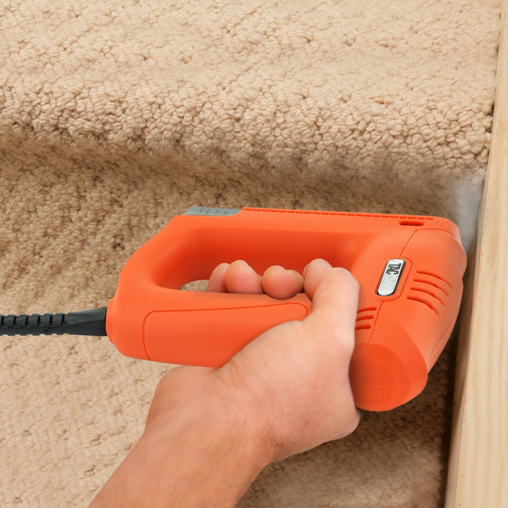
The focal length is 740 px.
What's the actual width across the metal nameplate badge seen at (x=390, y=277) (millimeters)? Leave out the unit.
9
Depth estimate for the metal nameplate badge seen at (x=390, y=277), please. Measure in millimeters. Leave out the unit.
400
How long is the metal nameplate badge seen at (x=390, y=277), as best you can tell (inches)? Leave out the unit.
0.9
